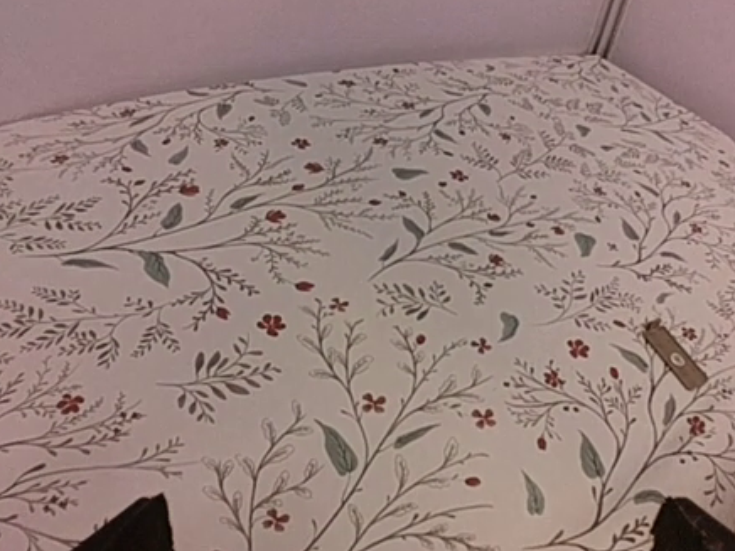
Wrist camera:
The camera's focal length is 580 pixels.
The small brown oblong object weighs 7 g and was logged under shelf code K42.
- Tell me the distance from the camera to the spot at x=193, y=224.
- 15.7 inches
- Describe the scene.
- A pale surface printed with branches, leaves and small red flowers fills most of the view, with plain pale walls or panels behind it. A small brown oblong object with a light round mark lies on the right side. Dark gripper tips show at the two bottom corners.
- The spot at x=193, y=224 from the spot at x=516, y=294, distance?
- 9.2 inches
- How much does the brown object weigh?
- The brown object weighs 7 g.
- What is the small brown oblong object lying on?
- It is lying on the pale surface with the floral print.
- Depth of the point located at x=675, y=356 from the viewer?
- 14.3 inches
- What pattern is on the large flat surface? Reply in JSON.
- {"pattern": "floral", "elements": ["branches", "leaves", "red flowers"]}
